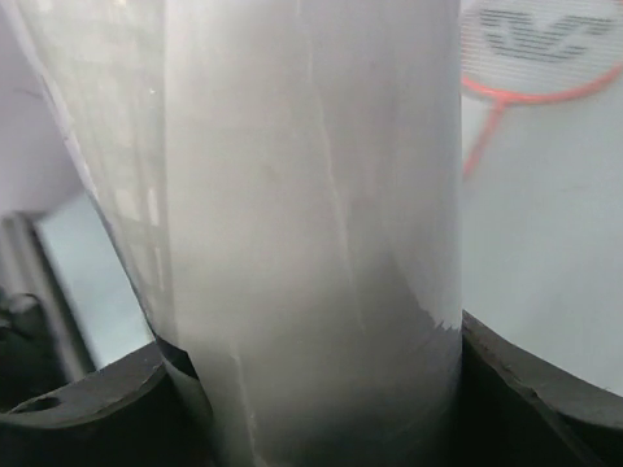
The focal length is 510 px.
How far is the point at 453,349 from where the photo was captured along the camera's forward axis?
0.319 feet

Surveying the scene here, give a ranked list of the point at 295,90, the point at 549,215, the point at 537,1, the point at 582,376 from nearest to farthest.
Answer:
the point at 295,90, the point at 582,376, the point at 549,215, the point at 537,1

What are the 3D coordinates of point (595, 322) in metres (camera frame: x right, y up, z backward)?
(0.204, -0.064, -0.350)

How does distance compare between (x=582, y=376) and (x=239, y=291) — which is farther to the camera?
(x=582, y=376)

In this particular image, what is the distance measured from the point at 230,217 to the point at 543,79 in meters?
0.538

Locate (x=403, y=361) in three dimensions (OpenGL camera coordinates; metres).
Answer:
(0.015, -0.021, -0.082)

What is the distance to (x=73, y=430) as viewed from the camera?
0.205ft

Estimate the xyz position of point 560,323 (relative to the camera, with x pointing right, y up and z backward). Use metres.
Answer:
(0.182, -0.066, -0.359)

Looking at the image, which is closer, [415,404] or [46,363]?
[415,404]

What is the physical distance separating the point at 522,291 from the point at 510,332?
37mm

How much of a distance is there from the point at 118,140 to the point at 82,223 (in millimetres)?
640

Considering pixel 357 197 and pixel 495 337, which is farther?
pixel 495 337

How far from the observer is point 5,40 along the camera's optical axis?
2.033 ft

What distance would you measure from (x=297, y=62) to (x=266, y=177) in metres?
0.014

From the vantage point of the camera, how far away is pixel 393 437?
0.286 ft

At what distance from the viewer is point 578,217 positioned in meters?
0.410

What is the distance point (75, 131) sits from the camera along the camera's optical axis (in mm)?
69

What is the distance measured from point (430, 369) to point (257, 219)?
44mm

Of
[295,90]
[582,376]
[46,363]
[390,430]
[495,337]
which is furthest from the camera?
[46,363]

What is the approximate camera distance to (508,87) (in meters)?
0.523

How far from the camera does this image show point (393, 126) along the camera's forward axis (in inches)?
2.60

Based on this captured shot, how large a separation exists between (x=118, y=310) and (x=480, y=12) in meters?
0.534

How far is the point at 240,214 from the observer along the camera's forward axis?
0.217 ft
